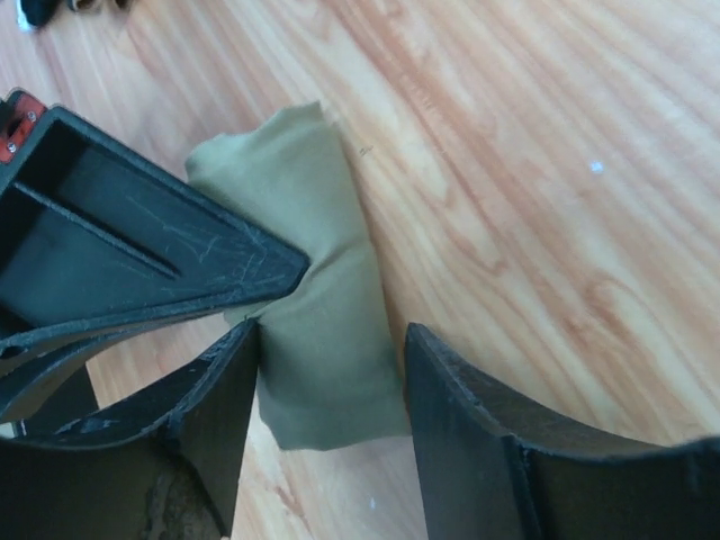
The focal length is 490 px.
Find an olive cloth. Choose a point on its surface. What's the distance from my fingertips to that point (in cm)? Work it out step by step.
Where the fingertips would meet: pixel (332, 331), depth ≈ 14.9 cm
Olive cloth: pixel (273, 173), depth ≈ 14.7 cm
Forward = object depth − fingertip depth = 14.7 − 14.9 = -0.2 cm
Right of the fingertips ≈ -1.8 cm
Down from the fingertips ≈ -4.8 cm
Straight-line distance = √(forward² + right² + down²) = √((-0.2)² + (-1.8)² + (-4.8)²) = 5.1 cm
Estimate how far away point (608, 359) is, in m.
0.117
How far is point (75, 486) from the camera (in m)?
0.048
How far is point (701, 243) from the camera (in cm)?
10.3
